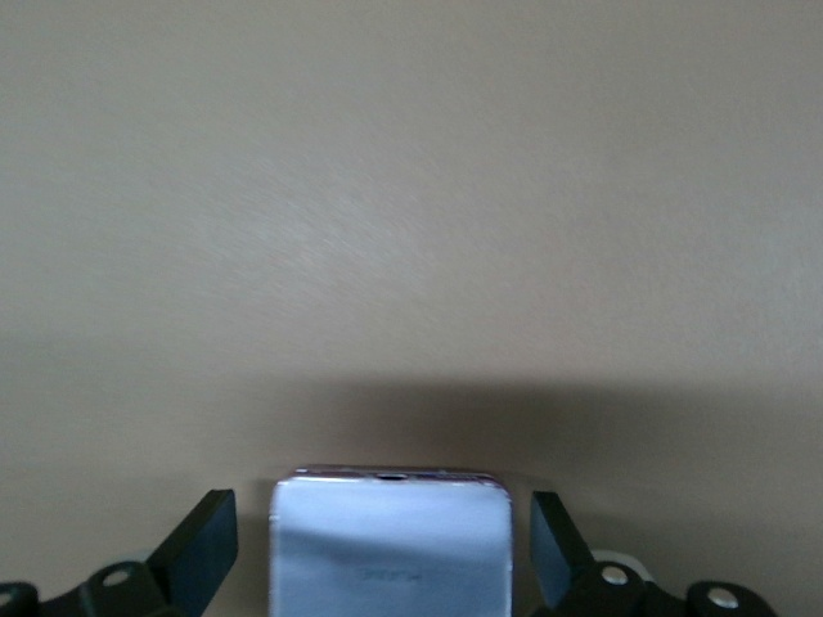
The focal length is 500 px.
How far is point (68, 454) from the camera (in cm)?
17.1
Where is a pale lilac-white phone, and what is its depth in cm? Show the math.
Pixel: (373, 543)
Edge pixels: (273, 541), (511, 541)
Size in pixels = 511 - 273 = 238 px
Physical size ≈ 6.9 cm
Depth = focal length × physical size / size in pixels = 500 × 6.9 / 238 = 14.5 cm
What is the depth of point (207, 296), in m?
0.17
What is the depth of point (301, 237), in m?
0.17
